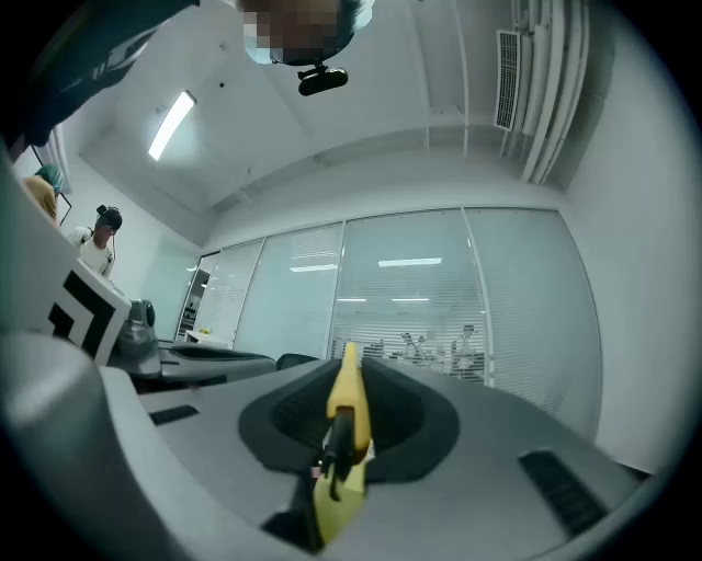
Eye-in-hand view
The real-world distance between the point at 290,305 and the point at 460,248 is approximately 5 ft.
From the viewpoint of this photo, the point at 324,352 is 4 ft away.
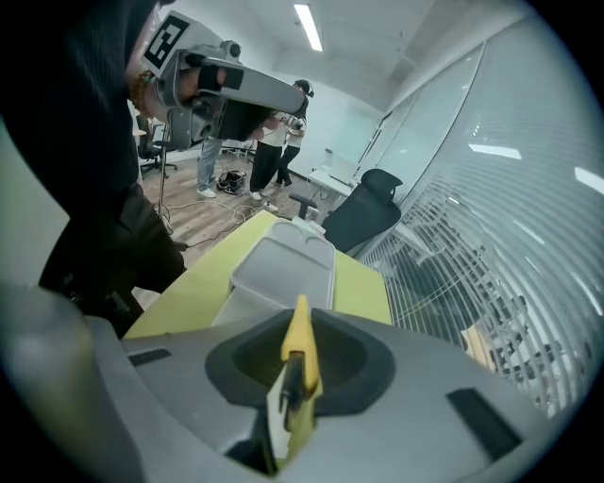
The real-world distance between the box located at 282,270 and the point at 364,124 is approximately 12 ft.
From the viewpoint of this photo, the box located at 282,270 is 1 ft away.
